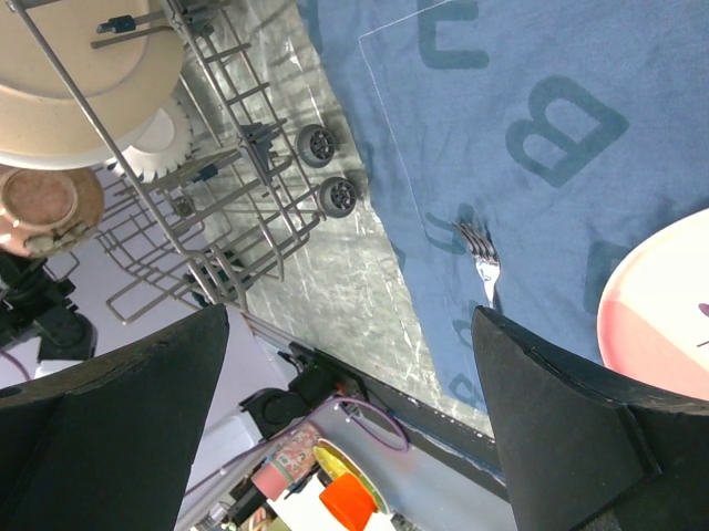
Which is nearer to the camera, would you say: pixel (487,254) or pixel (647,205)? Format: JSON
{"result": "pixel (647,205)"}
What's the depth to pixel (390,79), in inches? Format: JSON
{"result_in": 11.1}
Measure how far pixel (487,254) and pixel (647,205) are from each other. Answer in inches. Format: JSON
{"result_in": 4.4}
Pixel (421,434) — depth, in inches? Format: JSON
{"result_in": 23.3}
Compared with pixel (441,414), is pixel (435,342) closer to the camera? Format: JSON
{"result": true}
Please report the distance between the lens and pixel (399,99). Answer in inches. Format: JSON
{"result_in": 11.3}
